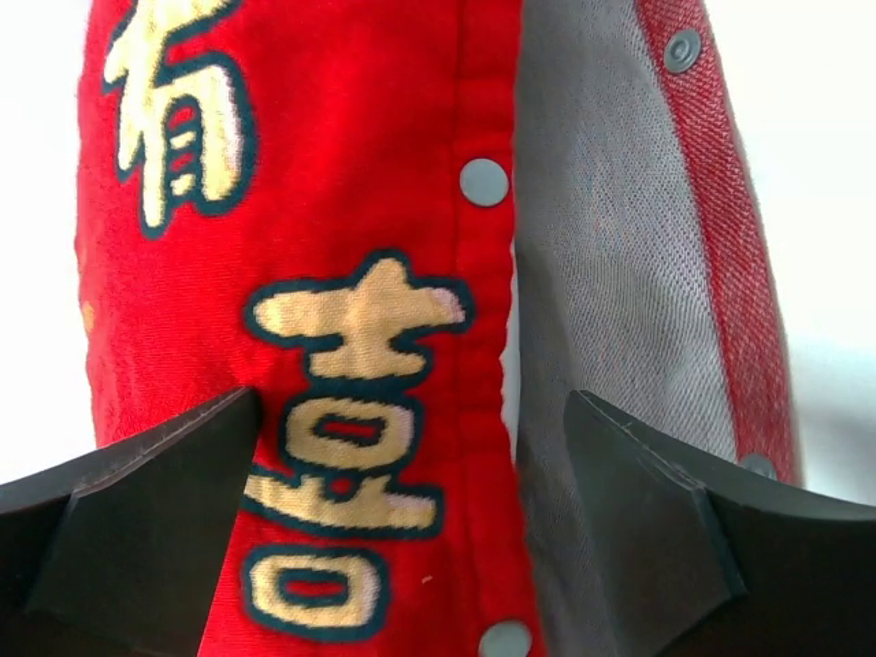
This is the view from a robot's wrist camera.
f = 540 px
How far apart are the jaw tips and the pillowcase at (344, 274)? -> 3.9 centimeters
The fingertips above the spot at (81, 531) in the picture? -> yes
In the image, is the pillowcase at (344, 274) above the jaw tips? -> yes
